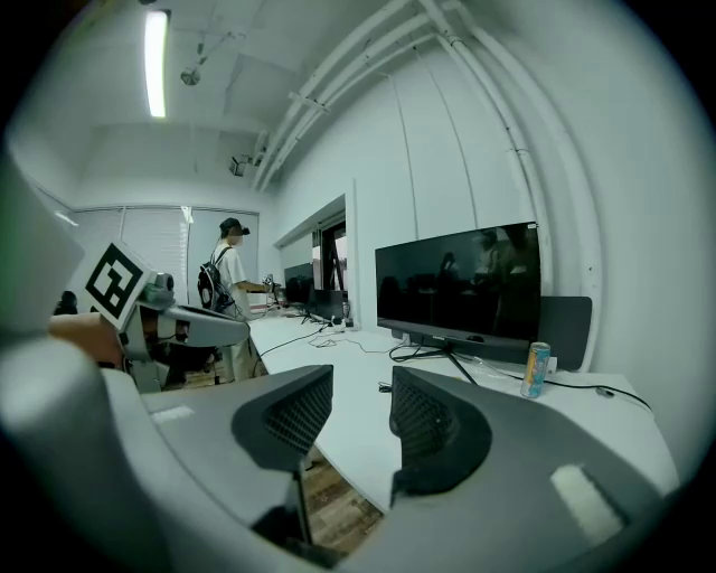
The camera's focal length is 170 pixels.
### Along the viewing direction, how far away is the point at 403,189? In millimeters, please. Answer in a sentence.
The camera sees the point at 403,189 at a depth of 873 millimetres.

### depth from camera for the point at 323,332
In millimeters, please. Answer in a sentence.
From where the picture was taken, the point at 323,332 is about 1011 millimetres away.

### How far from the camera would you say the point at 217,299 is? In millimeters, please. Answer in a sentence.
The scene depth at the point at 217,299 is 1081 millimetres.

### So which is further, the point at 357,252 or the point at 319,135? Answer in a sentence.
Looking at the point at 357,252 and the point at 319,135, the one further back is the point at 319,135.

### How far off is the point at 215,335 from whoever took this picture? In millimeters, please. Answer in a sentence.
In this image, the depth of the point at 215,335 is roughly 143 millimetres.

